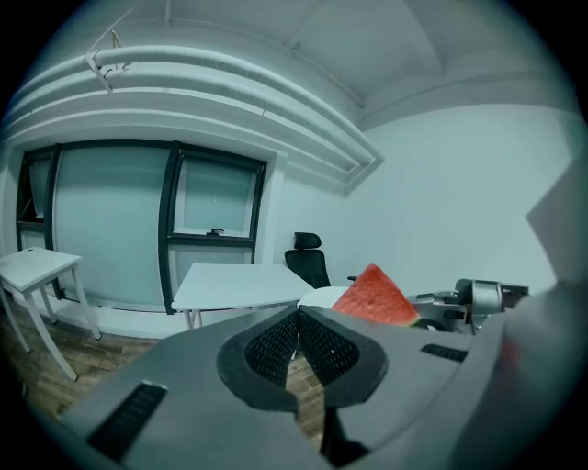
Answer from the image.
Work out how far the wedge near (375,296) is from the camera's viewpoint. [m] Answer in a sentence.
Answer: The depth at the wedge near (375,296) is 0.103m.
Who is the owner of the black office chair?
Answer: The photo does not show who owns the chair.
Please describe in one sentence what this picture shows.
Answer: A gripper is in the foreground with a triangular piece of watermelon just beyond it, in a white-walled room with white tables, a black office chair and dark-framed windows.
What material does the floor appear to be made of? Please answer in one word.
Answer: Wood
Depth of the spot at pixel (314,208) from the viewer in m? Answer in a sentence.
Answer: Relative to the camera, the spot at pixel (314,208) sits at a depth of 1.503m.
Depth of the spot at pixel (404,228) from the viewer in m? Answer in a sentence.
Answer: In this image, the depth of the spot at pixel (404,228) is roughly 1.090m.
